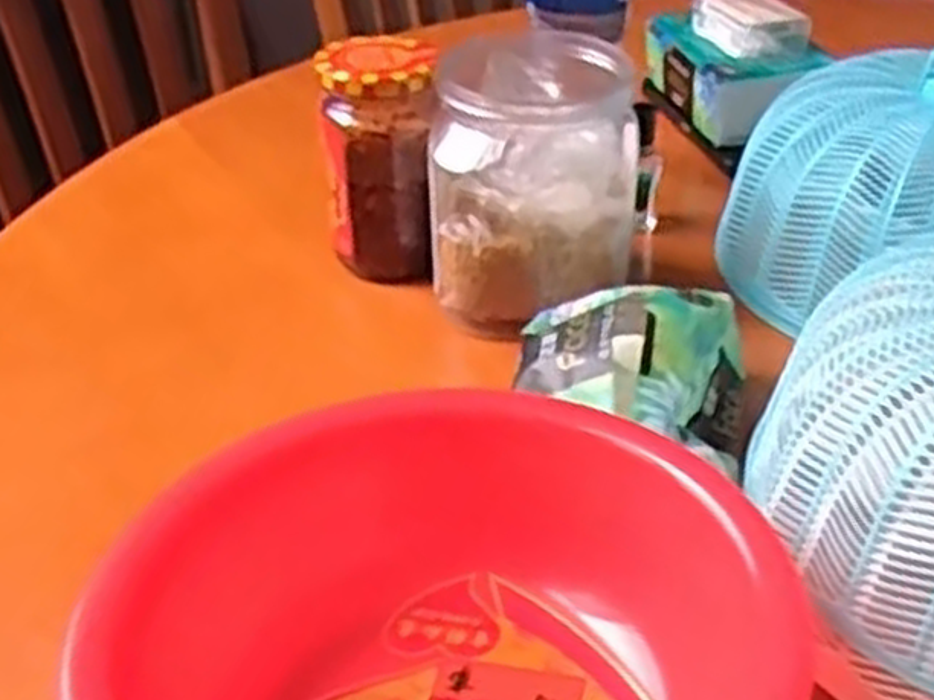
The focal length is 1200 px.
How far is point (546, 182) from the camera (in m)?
0.590
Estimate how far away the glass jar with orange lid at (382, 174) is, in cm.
67.4
